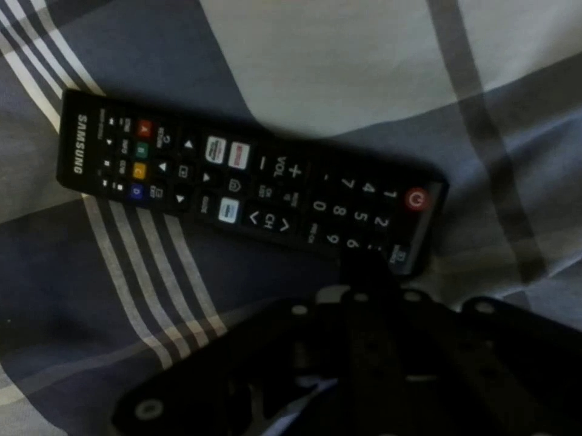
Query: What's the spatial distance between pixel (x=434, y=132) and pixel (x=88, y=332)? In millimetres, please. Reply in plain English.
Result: distance from pixel (x=434, y=132) to pixel (x=88, y=332) is roughly 174 millimetres
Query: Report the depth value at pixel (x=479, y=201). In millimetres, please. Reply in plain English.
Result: Looking through the camera, pixel (x=479, y=201) is about 179 millimetres away.
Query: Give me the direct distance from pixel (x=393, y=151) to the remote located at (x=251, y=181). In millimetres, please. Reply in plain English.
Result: As the crow flies, pixel (x=393, y=151) to the remote located at (x=251, y=181) is 58 millimetres.
